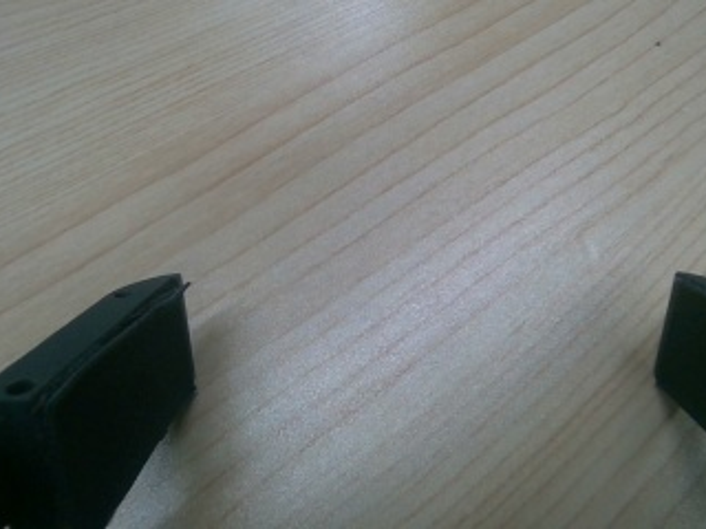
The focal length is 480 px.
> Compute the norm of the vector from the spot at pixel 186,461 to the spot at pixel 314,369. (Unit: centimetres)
2.9cm
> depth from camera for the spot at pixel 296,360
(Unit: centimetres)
9.9cm
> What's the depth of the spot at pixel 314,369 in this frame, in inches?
3.9in
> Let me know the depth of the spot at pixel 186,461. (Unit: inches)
3.6in
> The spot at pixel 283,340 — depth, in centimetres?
10.1cm
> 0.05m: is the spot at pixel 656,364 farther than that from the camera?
yes
